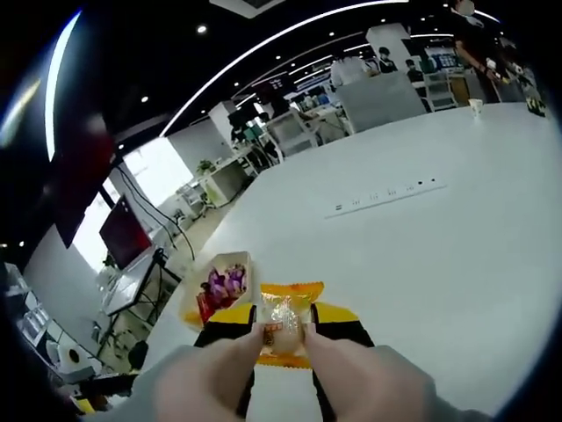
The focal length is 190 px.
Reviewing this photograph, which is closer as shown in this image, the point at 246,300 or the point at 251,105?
the point at 246,300

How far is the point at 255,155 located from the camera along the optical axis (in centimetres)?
411.6

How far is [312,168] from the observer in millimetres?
704

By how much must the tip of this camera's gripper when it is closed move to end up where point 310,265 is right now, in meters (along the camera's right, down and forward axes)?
(0.035, 0.029, 0.188)

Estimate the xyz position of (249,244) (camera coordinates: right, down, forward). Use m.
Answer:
(-0.089, 0.071, 0.478)

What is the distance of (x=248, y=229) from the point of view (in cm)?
55.5

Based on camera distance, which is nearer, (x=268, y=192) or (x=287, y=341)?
(x=287, y=341)

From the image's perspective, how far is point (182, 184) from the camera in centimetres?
469.9

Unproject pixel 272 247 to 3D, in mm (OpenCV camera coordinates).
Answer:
(-26, 68, 419)

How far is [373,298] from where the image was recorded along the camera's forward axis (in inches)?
8.11

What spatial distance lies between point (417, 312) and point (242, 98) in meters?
7.132

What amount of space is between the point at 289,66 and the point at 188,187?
4.933 metres

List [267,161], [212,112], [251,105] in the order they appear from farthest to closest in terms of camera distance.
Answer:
[212,112]
[267,161]
[251,105]

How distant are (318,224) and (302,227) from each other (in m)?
0.039

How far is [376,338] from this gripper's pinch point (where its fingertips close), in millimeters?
132

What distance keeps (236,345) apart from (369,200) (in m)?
0.380

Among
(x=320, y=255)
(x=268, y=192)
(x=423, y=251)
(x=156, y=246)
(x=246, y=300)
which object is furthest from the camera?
(x=268, y=192)

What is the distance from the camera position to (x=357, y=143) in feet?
2.245

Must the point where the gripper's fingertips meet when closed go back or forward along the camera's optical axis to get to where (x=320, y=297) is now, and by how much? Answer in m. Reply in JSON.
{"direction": "forward", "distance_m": 0.125}

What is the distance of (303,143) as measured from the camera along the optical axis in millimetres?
1964

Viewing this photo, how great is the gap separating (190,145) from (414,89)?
584.8 cm

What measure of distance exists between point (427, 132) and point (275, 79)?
8.098ft

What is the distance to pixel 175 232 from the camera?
4.248m

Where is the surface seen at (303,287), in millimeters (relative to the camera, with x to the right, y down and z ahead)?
(13, 48, 121)

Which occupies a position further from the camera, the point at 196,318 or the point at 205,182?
the point at 205,182

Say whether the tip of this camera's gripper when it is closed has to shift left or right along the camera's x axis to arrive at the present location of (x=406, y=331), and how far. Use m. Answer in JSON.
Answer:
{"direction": "right", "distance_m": 0.127}

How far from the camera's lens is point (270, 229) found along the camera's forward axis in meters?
0.486
